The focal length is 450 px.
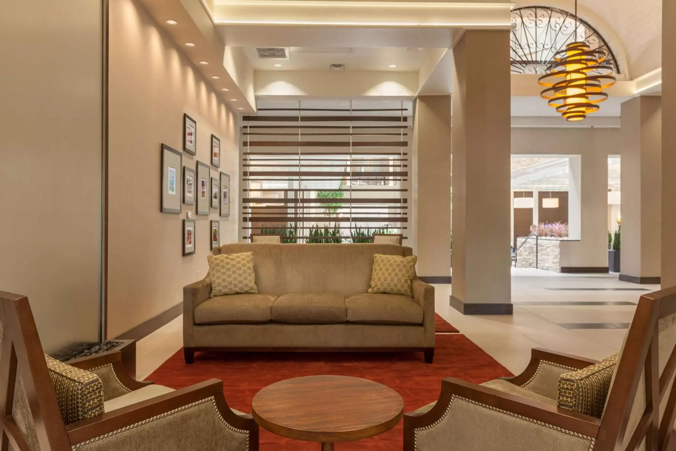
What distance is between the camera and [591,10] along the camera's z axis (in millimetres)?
7617

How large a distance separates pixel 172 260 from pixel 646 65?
322 inches

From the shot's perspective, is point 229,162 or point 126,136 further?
point 229,162

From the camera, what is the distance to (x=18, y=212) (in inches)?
92.0

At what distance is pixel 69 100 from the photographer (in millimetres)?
2830

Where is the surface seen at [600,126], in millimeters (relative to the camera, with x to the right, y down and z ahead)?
(5748, -2161, 9828)

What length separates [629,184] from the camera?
27.1 feet

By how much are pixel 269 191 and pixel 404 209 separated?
273cm

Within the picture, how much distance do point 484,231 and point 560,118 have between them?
19.0 ft

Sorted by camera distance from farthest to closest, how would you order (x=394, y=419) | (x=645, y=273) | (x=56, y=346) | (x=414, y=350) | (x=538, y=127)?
(x=538, y=127), (x=645, y=273), (x=414, y=350), (x=56, y=346), (x=394, y=419)

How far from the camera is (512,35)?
7594 millimetres

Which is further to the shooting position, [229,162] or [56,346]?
[229,162]

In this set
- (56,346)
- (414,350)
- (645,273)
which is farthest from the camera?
(645,273)

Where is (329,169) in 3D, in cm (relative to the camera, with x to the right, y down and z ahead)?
(-18, -111, 897)

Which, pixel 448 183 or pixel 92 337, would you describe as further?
pixel 448 183

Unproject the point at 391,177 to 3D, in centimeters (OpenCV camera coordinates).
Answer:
(106, -96, 898)

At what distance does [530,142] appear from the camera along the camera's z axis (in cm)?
1002

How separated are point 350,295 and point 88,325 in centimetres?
202

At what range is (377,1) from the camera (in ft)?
17.5

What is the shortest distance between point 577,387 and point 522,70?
306 inches

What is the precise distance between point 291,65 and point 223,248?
4864mm

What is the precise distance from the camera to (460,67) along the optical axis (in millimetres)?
5578

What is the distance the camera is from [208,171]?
6578 millimetres
